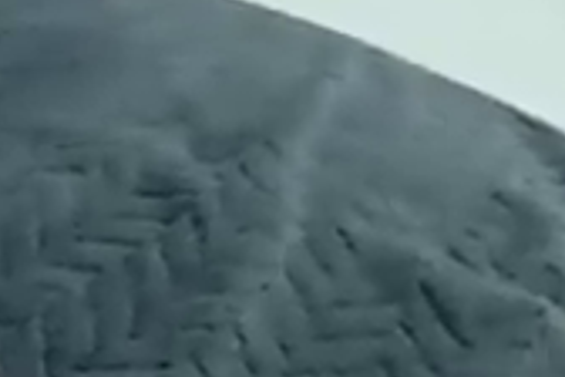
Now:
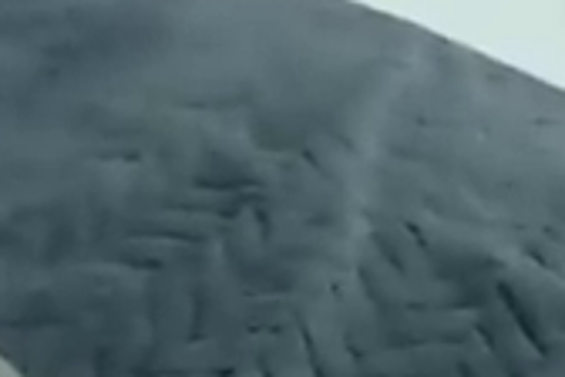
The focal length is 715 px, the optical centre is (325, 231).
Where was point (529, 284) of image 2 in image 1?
[451, 283]
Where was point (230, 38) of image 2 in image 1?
[174, 55]
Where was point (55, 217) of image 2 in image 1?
[7, 226]
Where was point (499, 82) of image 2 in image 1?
[433, 93]
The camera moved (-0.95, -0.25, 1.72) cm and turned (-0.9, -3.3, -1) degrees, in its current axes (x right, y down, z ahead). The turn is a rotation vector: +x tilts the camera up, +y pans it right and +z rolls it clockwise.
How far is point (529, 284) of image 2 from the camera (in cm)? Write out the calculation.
In image 1: (451, 283)
Lens distortion: too large to triangulate
Estimated depth ≈ 24.2 cm
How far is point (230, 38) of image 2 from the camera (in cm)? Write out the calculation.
In image 1: (174, 55)
Lens distortion: too large to triangulate
Estimated depth ≈ 35.9 cm
